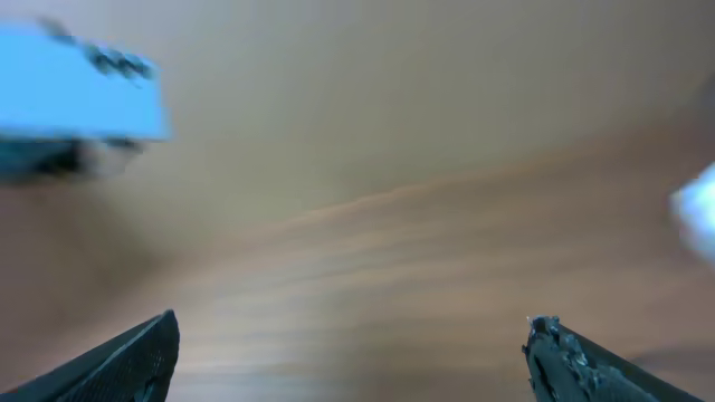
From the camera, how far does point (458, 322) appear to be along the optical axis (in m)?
0.337

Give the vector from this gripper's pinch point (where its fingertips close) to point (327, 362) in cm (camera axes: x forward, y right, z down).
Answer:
(28.9, -2.7, 13.8)

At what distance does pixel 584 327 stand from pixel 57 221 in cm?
106.0

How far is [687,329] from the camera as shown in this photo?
23.4 cm

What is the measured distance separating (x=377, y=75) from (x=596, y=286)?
43.5 centimetres

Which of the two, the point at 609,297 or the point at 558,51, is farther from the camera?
the point at 558,51

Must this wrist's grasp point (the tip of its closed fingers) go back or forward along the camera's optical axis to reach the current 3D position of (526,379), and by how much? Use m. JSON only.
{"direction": "forward", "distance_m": 0.166}

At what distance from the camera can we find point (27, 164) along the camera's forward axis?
0.937 feet

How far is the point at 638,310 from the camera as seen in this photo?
0.261m

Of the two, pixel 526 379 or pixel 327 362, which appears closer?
pixel 526 379

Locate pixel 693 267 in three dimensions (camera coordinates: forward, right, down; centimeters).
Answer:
(26.6, 25.2, 5.0)

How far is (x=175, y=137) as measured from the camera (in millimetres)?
798

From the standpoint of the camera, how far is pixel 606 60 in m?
0.487

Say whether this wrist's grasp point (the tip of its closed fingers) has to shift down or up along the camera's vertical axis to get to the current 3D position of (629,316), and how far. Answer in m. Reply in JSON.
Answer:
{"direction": "down", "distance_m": 0.050}

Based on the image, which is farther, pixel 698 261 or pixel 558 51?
pixel 558 51

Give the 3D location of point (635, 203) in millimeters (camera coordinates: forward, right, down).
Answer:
(345, 270, 4)

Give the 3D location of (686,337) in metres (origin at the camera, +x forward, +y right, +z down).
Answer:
(0.231, 0.214, 0.089)

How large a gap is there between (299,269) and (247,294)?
111mm

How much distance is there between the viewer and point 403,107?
1.992 feet

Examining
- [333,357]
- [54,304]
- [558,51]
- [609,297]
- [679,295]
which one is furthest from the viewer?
[54,304]

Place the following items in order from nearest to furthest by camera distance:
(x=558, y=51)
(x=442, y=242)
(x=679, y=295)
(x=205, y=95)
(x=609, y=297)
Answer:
(x=679, y=295), (x=609, y=297), (x=442, y=242), (x=558, y=51), (x=205, y=95)

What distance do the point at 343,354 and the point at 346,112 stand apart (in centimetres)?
41.3

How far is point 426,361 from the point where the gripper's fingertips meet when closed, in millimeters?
257

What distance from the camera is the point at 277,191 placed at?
79.4 centimetres

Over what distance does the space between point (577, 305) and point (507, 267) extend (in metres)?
0.080

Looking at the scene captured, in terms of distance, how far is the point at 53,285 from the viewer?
0.820 meters

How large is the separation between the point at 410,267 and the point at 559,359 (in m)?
0.371
